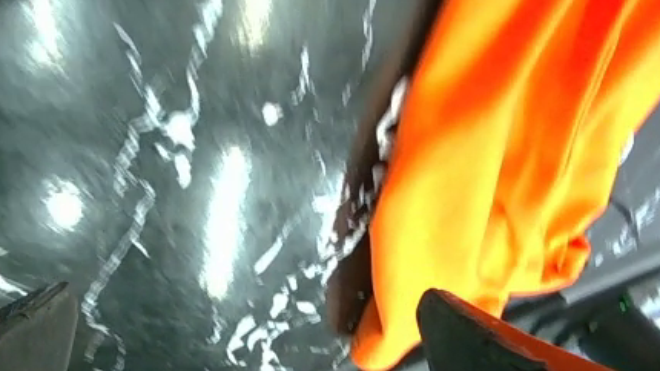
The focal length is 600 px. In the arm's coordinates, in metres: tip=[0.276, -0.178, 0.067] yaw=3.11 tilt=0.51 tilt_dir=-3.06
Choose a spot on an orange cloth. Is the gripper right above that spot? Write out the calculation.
Orange cloth: pixel (619, 22)
Spot straight below the gripper: (161, 168)
Gap right in the image ≈ 0.167 m
Gap up in the image ≈ 0.019 m
Image right, in the arm's axes = (cos(yaw), sin(yaw)) = (cos(3.11), sin(3.11)) = (-1.000, 0.032)
Image up, in the arm's axes = (-sin(yaw), cos(yaw)) = (-0.032, -1.000)
Move = gap right · image right + gap up · image up = 0.167 · (-1.000, 0.032) + 0.019 · (-0.032, -1.000) = (-0.168, -0.014) m
Target = tip + move = (0.276, -0.178) + (-0.168, -0.014) = (0.108, -0.192) m
Distance to move = √((-0.168)² + (-0.014)²) = 0.169 m
Lined up (within 0.02 m)? 0.169 ≥ 0.02, so no
